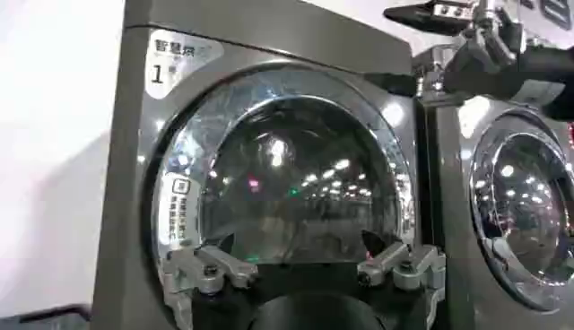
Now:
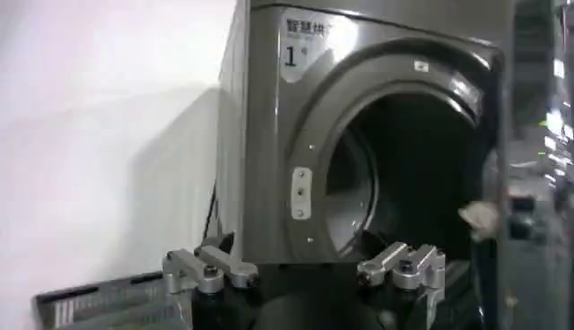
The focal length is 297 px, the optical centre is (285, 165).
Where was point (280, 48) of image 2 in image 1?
[147, 66]
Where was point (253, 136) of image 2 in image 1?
[115, 149]
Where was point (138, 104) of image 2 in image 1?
[52, 126]
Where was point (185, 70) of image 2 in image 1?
[107, 94]
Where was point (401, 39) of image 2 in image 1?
[273, 63]
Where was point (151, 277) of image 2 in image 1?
[49, 314]
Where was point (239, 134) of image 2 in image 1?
[107, 148]
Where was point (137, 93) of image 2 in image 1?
[51, 116]
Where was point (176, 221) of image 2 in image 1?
[88, 249]
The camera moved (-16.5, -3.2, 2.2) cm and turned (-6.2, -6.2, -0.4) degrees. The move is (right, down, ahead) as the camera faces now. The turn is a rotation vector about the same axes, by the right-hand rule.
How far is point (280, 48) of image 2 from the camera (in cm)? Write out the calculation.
In image 1: (147, 66)
Lens distortion: small
Corrected for the turn = (147, 66) rotated by (6.2, 6.2, 0.4) degrees = (180, 33)
Shift in x = 180 - 280 = -100 px
Pixels from centre = 180 - 285 = -105 px
Depth = (focal length * move right - pixels from centre * move ahead) / shift = (297 * (-16.5) - (-105) * 2.2) / (-100) = (-4900.5 - (-231)) / (-100) = -4669.5 / (-100) = 46.7 cm
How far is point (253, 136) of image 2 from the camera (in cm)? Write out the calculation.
In image 1: (115, 149)
Lens distortion: small
Corrected for the turn = (115, 149) rotated by (6.2, 6.2, 0.4) degrees = (154, 117)
Shift in x = 154 - 253 = -99 px
Pixels from centre = 154 - 285 = -131 px
Depth = (focal length * move right - pixels from centre * move ahead) / shift = (297 * (-16.5) - (-131) * 2.2) / (-99) = (-4900.5 - (-288.2)) / (-99) = -4612.3 / (-99) = 46.6 cm
